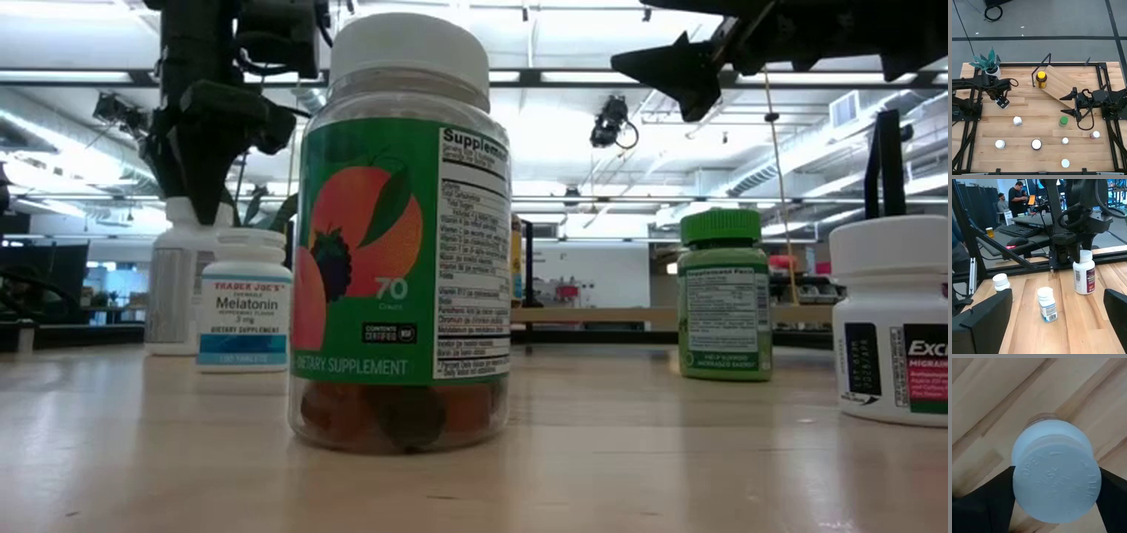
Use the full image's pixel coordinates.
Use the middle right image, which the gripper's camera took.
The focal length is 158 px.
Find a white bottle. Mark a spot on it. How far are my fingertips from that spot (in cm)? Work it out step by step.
Where the fingertips would meet: pixel (1060, 294), depth ≈ 10.9 cm
White bottle: pixel (1084, 272), depth ≈ 45.7 cm
Forward = object depth − fingertip depth = 45.7 − 10.9 = 34.8 cm
Right of the fingertips ≈ 10.4 cm
Down from the fingertips ≈ -0.4 cm
Straight-line distance = √(forward² + right² + down²) = √(34.8² + 10.4² + (-0.4)²) = 36.3 cm
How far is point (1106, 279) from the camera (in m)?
0.553
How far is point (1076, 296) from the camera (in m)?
0.491
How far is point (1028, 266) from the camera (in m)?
0.677
